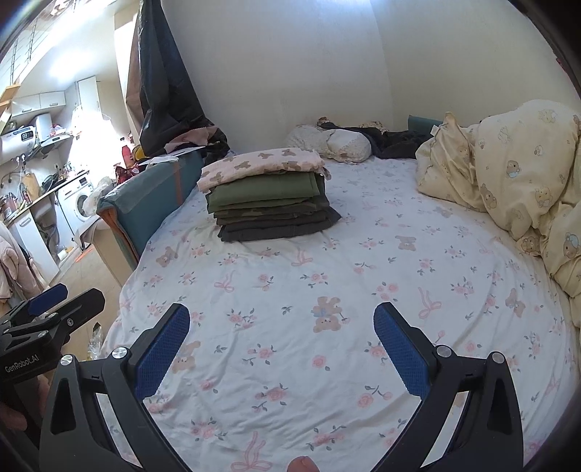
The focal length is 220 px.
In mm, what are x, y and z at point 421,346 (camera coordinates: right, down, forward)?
(53, 40, 66)

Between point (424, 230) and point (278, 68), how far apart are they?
147.0 cm

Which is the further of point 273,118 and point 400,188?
point 273,118

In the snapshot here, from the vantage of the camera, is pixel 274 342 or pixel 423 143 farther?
pixel 423 143

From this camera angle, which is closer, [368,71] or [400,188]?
[400,188]

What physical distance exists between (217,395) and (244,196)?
413mm

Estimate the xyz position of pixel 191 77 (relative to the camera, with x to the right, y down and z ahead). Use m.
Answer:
(-0.648, -1.171, 1.183)

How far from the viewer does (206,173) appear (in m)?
0.597

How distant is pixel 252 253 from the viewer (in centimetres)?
52.8

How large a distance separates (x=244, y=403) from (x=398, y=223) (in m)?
0.527

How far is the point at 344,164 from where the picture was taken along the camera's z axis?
1.053 metres

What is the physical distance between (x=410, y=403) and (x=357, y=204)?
0.563m

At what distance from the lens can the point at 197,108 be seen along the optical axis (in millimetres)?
1177

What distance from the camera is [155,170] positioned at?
2.247 ft

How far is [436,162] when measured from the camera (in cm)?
57.7

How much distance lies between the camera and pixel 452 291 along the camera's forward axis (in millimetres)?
314

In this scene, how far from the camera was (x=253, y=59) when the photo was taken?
1184mm

